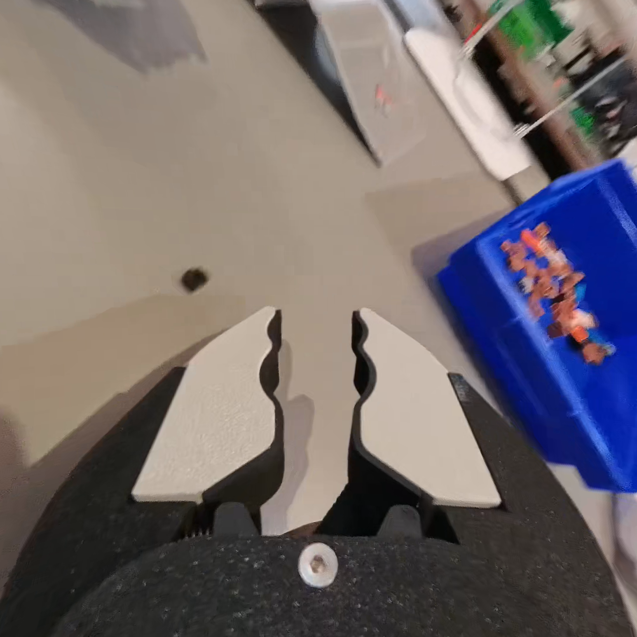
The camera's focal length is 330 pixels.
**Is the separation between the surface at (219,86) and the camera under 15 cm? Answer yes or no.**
No

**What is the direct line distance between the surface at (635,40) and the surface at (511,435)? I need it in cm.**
54.5

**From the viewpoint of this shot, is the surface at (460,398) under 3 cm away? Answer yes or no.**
No

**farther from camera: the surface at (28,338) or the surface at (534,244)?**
surface at (534,244)

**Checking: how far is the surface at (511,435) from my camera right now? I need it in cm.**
7.5

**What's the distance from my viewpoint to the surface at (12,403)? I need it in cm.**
11.7

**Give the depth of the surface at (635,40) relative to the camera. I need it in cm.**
38.2

